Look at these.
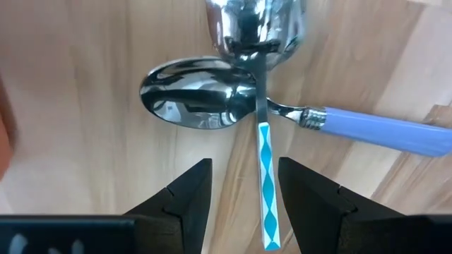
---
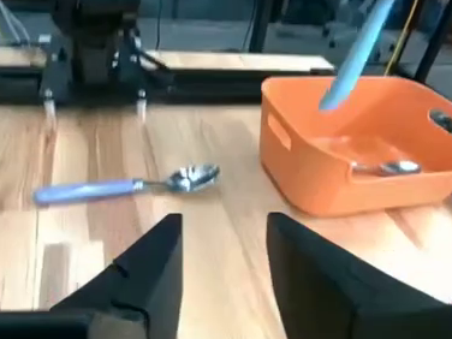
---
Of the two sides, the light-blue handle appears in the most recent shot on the left.
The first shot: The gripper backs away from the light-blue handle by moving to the left.
